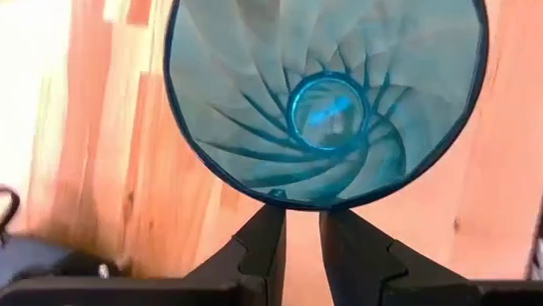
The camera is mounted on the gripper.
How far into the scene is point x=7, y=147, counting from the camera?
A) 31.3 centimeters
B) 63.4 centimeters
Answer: A
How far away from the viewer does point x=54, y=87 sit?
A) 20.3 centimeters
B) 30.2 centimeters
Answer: B
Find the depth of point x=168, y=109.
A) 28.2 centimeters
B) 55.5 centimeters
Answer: A
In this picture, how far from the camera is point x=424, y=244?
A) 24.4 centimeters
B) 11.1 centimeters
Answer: A
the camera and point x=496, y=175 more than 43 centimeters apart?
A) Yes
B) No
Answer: B
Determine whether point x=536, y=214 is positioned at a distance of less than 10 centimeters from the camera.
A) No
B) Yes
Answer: A
